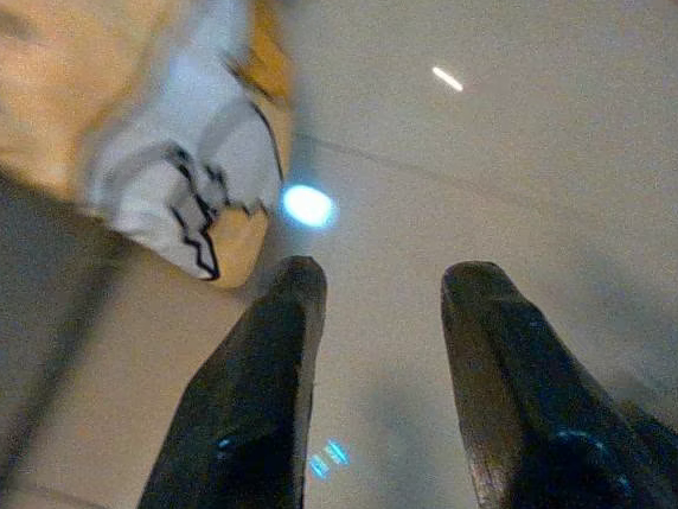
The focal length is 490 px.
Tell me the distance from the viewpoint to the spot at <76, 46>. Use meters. 0.324
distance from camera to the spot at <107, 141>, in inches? 13.6
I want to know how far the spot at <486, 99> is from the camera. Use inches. 33.5
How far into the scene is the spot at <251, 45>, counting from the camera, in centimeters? 44.0
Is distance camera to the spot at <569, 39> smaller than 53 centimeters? No
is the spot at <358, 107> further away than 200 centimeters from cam No
